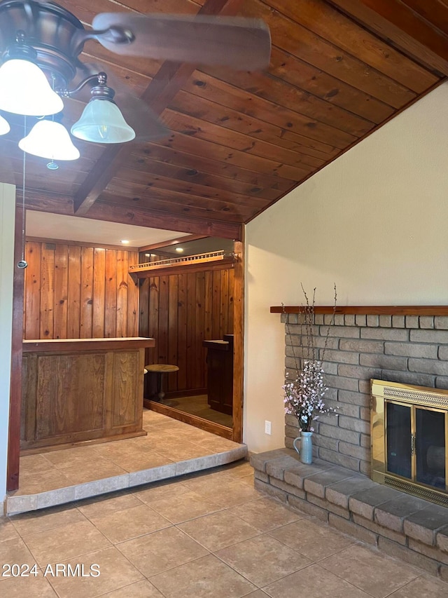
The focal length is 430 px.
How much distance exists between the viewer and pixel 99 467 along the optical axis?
11.6 feet

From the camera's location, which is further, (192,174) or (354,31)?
(192,174)

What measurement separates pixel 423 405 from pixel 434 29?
2.11 meters

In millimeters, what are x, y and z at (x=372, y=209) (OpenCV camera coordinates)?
(1071, -645, 3121)

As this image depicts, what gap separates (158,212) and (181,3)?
1.89 meters

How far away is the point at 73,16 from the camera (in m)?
1.26

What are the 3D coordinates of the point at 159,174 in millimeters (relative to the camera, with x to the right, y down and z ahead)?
(-464, -897, 3139)

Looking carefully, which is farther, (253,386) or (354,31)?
(253,386)

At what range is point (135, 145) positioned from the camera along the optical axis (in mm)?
2727

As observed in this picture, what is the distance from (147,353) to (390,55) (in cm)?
486

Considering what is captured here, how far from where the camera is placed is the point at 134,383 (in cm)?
451

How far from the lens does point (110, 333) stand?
576 cm

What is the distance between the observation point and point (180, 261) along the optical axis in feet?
16.2

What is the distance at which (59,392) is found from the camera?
13.3ft

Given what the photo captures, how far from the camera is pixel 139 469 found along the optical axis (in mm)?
3504

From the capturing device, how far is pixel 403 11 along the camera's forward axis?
2.10 meters

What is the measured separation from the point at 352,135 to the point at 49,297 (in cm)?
390

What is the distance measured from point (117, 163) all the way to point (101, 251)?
10.2ft

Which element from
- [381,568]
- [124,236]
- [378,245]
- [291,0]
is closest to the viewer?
[291,0]

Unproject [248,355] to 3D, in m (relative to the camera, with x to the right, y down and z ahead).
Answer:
(0.24, 0.55, 4.21)

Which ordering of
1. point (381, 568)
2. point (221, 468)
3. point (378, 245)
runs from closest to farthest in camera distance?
point (381, 568) < point (378, 245) < point (221, 468)

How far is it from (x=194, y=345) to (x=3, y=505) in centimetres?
400

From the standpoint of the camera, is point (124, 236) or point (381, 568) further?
point (124, 236)
